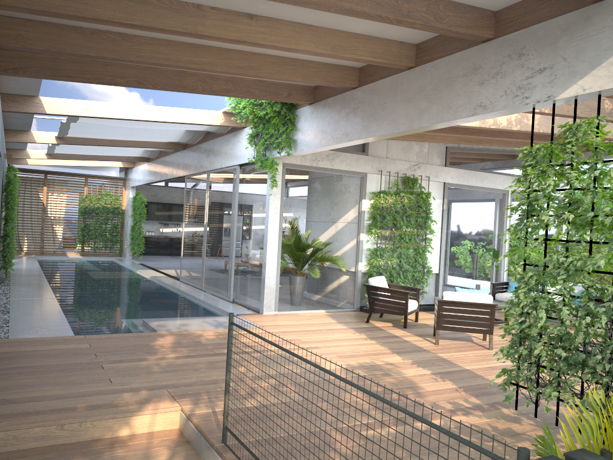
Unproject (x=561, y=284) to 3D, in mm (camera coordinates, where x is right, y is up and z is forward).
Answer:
(2047, -434, 4255)

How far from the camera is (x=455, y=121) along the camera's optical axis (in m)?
5.45

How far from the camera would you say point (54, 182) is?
66.3 feet

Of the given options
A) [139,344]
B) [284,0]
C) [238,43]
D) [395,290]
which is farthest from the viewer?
[395,290]

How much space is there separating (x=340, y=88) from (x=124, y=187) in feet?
51.3

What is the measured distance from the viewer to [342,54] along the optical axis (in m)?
5.52

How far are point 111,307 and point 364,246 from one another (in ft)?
15.7

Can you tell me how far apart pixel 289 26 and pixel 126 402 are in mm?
3765

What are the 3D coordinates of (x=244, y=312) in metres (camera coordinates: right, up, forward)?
(-1.10, -1.47, 9.46)

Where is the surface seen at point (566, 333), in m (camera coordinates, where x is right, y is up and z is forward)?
(2.09, -0.83, 4.28)

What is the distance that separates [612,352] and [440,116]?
2.81 meters

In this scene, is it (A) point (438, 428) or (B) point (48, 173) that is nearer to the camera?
(A) point (438, 428)

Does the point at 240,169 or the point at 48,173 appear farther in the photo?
the point at 48,173

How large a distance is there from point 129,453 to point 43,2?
11.5 feet

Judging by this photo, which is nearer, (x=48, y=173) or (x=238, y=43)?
(x=238, y=43)

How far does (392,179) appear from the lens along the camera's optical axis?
10489mm

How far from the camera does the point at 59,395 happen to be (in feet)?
14.8

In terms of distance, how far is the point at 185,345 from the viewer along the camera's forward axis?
6566 millimetres

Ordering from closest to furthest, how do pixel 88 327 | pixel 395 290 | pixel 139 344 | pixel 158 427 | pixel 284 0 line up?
pixel 284 0, pixel 158 427, pixel 139 344, pixel 88 327, pixel 395 290

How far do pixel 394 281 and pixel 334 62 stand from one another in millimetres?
4930

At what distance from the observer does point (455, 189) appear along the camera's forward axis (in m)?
11.3

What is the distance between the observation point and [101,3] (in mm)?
4376

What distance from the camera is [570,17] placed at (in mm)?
4292
